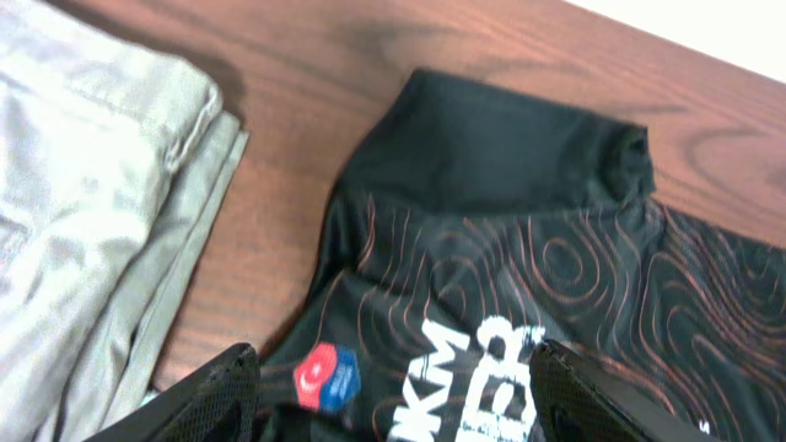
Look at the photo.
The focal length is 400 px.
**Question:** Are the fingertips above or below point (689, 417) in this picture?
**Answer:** above

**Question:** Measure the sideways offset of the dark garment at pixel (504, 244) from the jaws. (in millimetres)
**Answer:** right 78mm

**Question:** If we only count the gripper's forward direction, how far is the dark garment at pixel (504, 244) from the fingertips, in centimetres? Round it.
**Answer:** around 18cm

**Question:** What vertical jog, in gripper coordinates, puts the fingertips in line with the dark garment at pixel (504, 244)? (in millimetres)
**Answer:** down 70mm

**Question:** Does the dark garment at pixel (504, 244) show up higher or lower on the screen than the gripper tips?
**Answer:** higher

